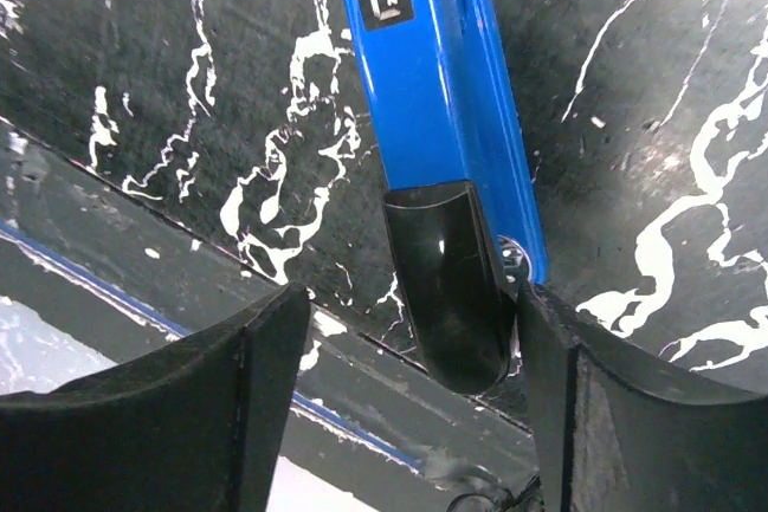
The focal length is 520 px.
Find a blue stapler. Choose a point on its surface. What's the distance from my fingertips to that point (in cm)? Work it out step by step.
Where the fingertips would meet: at (409, 294), depth ≈ 14.9 cm
Blue stapler: at (465, 234), depth ≈ 12.4 cm
Ahead = object depth - fingertip depth = 12.4 - 14.9 = -2.5 cm
Right of the fingertips ≈ 1.5 cm
Down from the fingertips ≈ -1.7 cm
Distance = sqrt(ahead^2 + right^2 + down^2) = sqrt((-2.5)^2 + 1.5^2 + (-1.7)^2) = 3.4 cm
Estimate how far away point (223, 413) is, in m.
0.09
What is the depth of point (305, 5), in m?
0.17
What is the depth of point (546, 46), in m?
0.15
